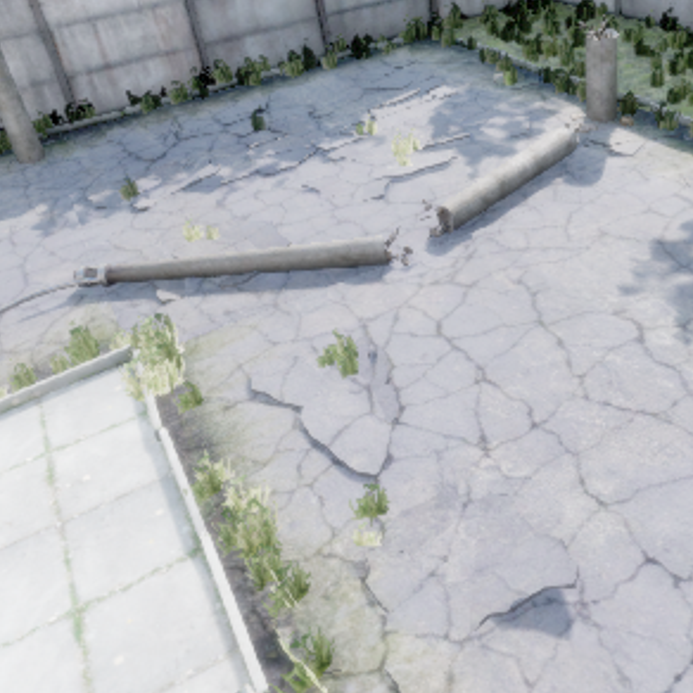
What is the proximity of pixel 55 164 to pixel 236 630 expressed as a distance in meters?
11.1

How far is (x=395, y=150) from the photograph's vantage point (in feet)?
39.5

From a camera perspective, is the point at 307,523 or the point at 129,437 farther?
the point at 129,437

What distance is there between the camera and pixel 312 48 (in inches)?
682

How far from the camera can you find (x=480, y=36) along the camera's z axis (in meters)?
17.1

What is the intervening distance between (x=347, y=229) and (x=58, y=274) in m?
3.99

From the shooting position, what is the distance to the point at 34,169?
560 inches

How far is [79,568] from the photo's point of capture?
6533mm

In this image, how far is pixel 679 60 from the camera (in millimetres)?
13085

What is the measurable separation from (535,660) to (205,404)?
4122 millimetres

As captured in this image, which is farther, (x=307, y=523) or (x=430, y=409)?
(x=430, y=409)

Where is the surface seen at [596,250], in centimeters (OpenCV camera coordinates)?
(308, -120, 896)

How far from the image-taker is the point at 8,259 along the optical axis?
1134 centimetres

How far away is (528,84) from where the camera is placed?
45.3 feet

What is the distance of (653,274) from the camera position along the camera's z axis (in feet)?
27.4

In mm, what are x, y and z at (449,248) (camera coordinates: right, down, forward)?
(1349, -1296, 9579)

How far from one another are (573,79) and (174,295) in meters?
8.63

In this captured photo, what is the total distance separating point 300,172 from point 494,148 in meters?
3.18

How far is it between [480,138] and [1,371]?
7.84m

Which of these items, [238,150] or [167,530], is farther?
[238,150]

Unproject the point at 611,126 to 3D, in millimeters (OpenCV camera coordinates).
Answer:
(4345, -3617, 11794)

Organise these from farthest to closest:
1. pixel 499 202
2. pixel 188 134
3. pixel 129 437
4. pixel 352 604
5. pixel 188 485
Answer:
1. pixel 188 134
2. pixel 499 202
3. pixel 129 437
4. pixel 188 485
5. pixel 352 604

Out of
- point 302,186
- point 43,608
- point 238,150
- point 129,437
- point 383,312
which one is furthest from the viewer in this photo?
point 238,150
